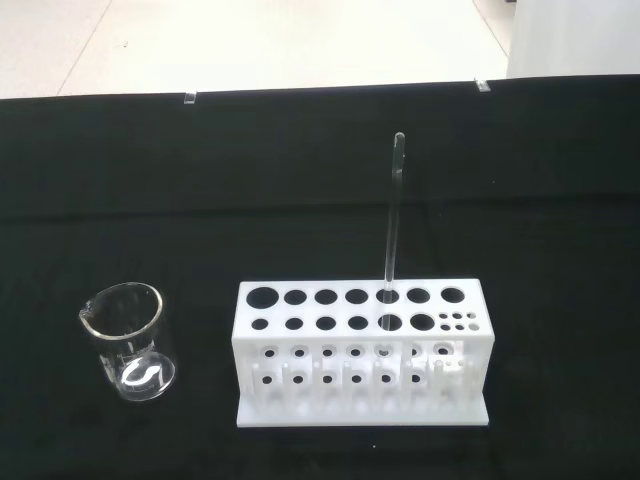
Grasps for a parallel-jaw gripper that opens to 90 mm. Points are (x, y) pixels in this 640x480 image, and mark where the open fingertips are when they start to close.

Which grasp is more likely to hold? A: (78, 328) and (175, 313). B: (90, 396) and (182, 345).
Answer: A

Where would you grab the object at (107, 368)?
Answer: [[76, 347], [176, 312]]

